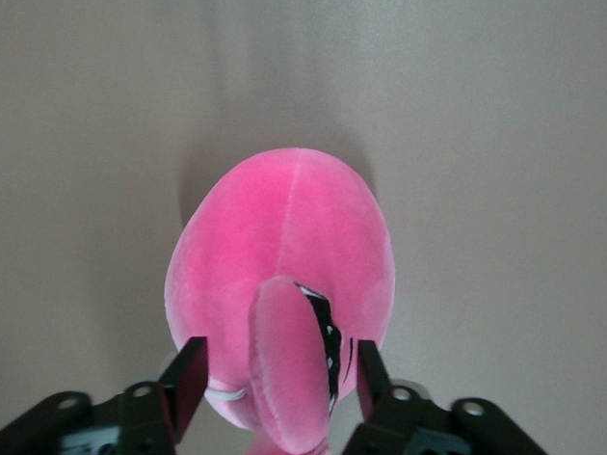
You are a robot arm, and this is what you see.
the surface at 342,22 vs the toy @ 283,246, which is further away
Answer 'N/A' if you can't see it.
surface at 342,22
So how far away from us is the surface at 128,192 in this picture? Report lengths in centimetres. Roughly is fine. Digits only.
29
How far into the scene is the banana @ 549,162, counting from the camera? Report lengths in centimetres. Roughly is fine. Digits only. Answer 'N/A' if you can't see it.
N/A
What depth does the camera see the surface at 75,117 at? Report lengths in centimetres. Roughly is fine. Digits only.
28
